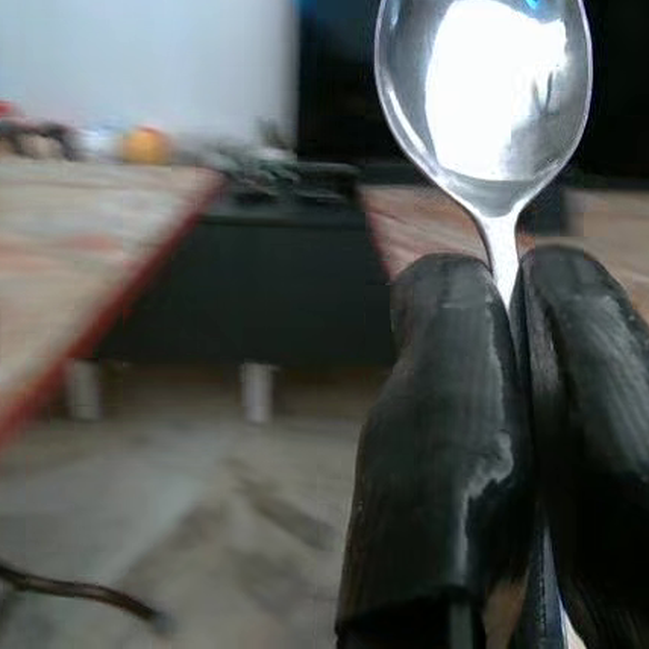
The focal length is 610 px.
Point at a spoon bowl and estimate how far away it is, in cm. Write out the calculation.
Pixel: (487, 65)
Edge pixels: (384, 111), (589, 111)
Apparent size = 589 - 384 = 205 px
Real size: about 4.0 cm
Depth = focal length * real size / apparent size = 610 * 4.0 / 205 = 11.9 cm
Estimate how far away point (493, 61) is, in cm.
11.4
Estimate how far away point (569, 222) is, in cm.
70.5
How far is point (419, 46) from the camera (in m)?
0.12
